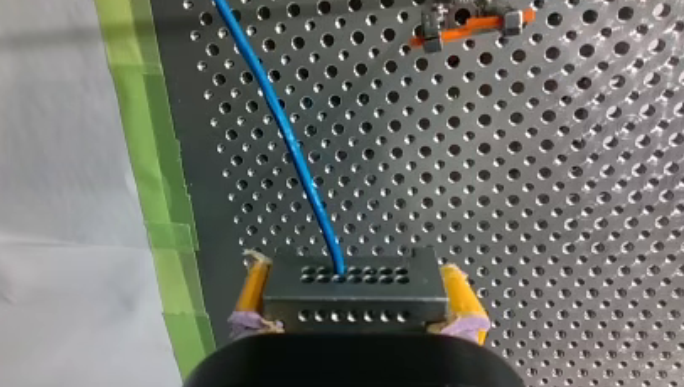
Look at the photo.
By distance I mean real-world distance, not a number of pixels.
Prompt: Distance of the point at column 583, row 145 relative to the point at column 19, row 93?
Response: 41.9cm

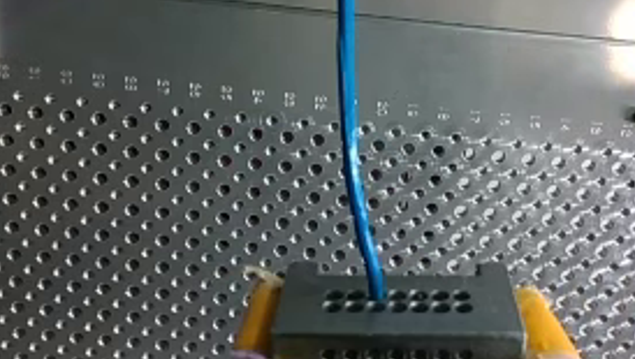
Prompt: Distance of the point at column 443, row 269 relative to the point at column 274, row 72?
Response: 17.5cm

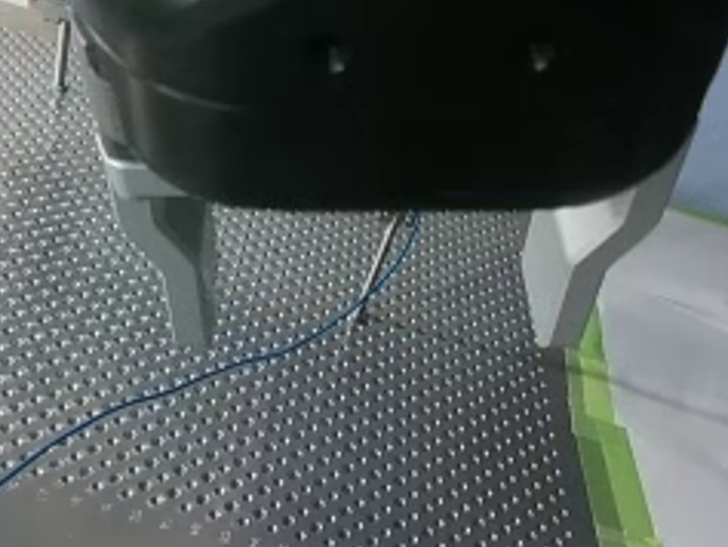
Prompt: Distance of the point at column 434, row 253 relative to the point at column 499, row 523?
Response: 32.5cm

